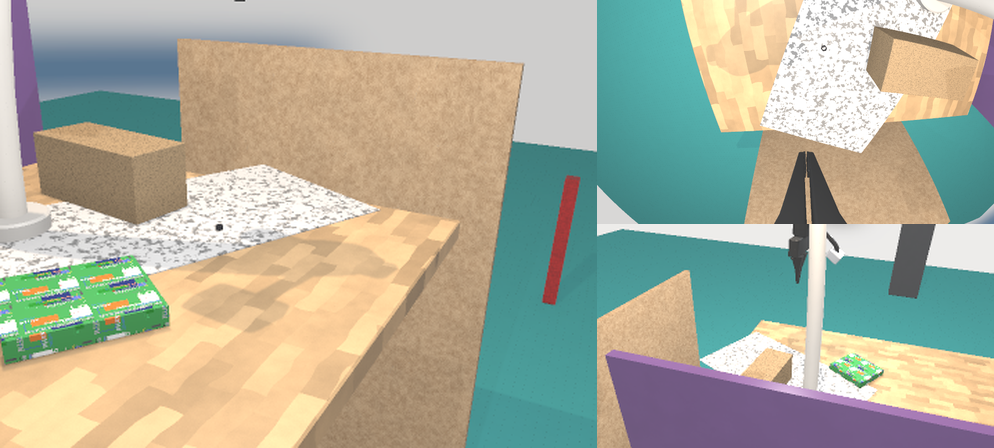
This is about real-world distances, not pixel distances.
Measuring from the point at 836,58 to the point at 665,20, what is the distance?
1.275m

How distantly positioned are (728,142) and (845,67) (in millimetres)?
1497

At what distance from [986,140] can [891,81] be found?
256.5 cm

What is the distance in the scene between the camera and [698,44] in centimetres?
35.2

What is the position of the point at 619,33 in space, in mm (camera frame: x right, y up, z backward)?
(-1348, 619, -1070)

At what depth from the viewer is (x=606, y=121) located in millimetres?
1586

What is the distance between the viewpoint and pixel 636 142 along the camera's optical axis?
1739 millimetres

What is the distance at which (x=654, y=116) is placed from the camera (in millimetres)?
1528

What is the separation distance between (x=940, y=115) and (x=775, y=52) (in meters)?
0.438

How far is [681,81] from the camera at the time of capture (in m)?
1.330

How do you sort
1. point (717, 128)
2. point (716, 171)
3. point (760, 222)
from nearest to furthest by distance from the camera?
point (760, 222), point (717, 128), point (716, 171)

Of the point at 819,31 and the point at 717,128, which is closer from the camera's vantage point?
the point at 819,31

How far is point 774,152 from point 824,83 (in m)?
0.536

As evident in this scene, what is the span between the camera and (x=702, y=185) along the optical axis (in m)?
2.091

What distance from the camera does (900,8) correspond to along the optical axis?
0.304m

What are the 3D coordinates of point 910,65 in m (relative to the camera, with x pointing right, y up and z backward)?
(0.181, 0.072, -0.278)

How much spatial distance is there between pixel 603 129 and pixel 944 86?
291.7 cm

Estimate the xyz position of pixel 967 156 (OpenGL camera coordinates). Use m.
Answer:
(2.068, -0.517, -1.789)

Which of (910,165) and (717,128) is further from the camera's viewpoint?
(717,128)

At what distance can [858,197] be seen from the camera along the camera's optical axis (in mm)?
635

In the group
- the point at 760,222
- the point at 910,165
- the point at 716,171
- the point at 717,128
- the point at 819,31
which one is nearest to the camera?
the point at 819,31

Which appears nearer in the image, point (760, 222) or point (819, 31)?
point (819, 31)

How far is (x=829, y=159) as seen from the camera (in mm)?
795
